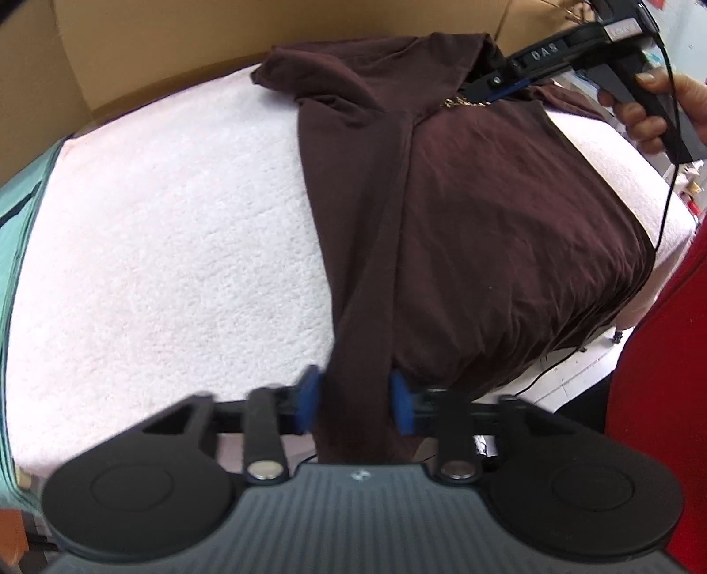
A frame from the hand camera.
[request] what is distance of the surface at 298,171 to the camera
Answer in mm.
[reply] 237 millimeters
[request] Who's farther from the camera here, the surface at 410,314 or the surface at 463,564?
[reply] the surface at 410,314
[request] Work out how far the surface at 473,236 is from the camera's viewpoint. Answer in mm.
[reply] 197 millimeters
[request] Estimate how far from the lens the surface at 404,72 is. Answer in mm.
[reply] 306 millimeters
